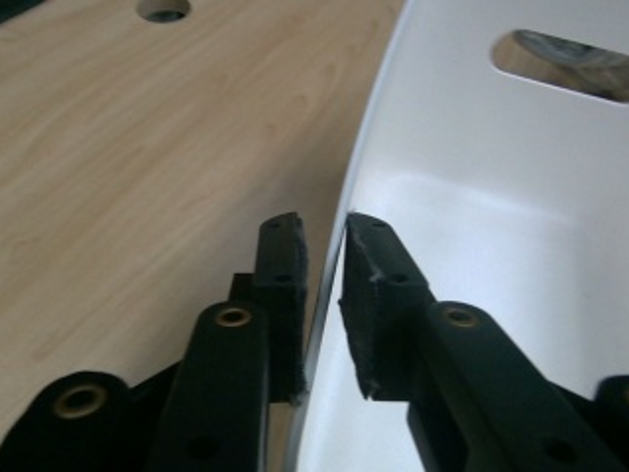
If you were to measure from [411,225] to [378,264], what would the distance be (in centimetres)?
20.1

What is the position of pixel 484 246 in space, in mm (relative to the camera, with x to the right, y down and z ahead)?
(107, 7, 280)

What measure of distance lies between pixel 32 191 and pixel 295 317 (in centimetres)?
25.6

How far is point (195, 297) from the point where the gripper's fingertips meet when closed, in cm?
14.4

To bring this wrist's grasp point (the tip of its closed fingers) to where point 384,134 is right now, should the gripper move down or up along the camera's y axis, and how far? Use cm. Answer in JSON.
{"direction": "up", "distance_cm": 7.2}

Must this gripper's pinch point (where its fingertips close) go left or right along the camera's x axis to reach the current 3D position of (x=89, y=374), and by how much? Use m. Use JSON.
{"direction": "left", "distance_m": 0.034}

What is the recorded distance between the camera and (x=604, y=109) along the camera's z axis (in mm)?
244

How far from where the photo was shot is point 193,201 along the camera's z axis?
0.894 ft

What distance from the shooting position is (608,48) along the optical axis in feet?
0.729

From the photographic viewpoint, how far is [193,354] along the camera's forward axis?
64 millimetres

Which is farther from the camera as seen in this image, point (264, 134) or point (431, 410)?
point (264, 134)

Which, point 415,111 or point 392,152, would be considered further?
point 392,152

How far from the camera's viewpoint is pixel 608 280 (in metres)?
0.273

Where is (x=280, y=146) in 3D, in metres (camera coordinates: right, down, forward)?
(-0.026, -0.065, 0.308)

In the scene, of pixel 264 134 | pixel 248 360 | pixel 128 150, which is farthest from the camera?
pixel 264 134

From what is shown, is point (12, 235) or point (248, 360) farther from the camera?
point (12, 235)

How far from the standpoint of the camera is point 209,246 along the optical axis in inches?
10.10

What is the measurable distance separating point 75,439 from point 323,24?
0.413 metres

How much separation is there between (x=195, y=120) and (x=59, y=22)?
172 mm

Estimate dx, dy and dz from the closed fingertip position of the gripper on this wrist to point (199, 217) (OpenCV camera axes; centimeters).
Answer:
(-7.4, -2.0, 15.3)

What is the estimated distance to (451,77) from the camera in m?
0.248

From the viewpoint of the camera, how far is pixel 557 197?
28.9 centimetres

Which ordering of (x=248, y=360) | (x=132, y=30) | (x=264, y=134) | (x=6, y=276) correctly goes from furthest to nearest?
(x=132, y=30)
(x=264, y=134)
(x=6, y=276)
(x=248, y=360)

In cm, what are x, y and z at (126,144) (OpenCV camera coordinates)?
(-13.2, -6.4, 29.0)

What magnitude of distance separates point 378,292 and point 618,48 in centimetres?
22.2

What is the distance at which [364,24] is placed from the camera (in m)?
0.405

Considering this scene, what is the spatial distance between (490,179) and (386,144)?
74 mm
